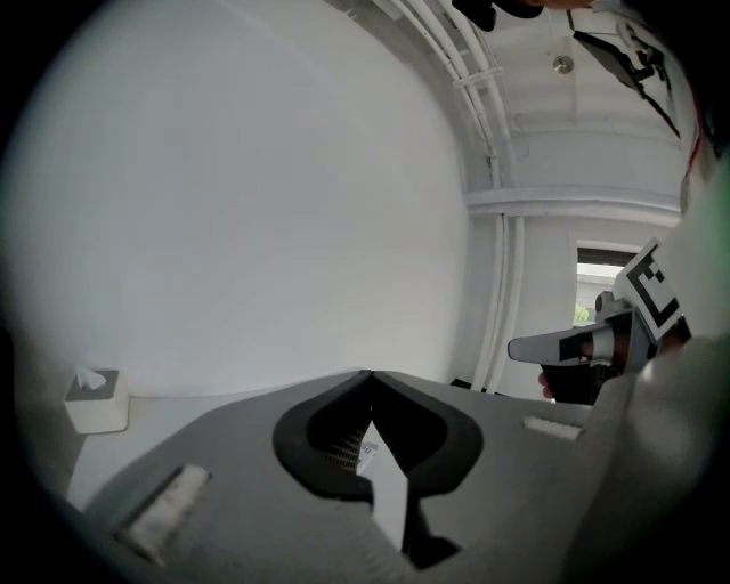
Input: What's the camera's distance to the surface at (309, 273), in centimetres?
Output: About 46.0 centimetres.
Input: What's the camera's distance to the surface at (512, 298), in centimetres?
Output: About 129.5 centimetres.
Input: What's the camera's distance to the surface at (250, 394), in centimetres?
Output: About 35.4 centimetres.
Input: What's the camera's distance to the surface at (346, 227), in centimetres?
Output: About 52.8 centimetres.
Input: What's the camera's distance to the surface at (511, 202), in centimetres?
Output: About 119.5 centimetres.
